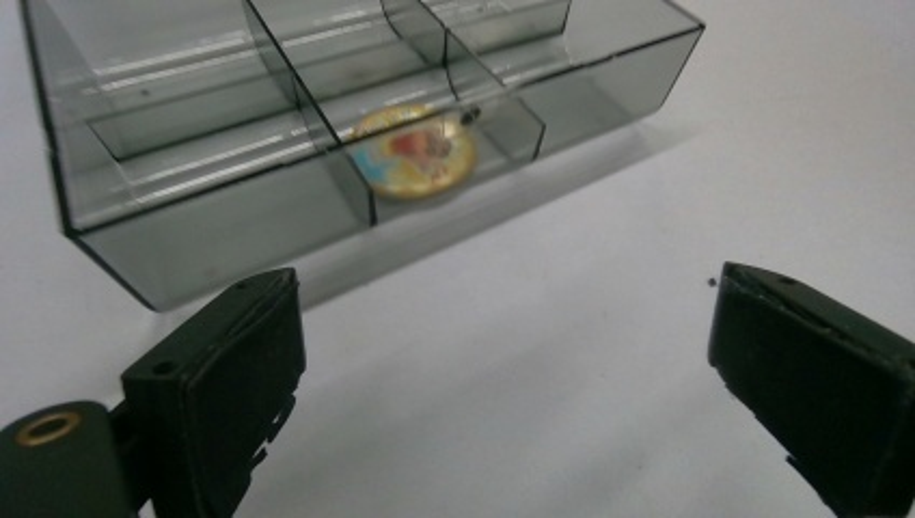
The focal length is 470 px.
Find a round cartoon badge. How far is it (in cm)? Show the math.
Position in the image: (417, 158)
Opposite edges: (364, 178), (473, 142)
Size in pixels = √((473 - 364)² + (178 - 142)²) = 115 px
Actual size ≈ 3.2 cm
Distance = focal length × actual size / size in pixels = 470 × 3.2 / 115 = 13.1 cm
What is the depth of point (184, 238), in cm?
10.3
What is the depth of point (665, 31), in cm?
16.0
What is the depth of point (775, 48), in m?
0.23
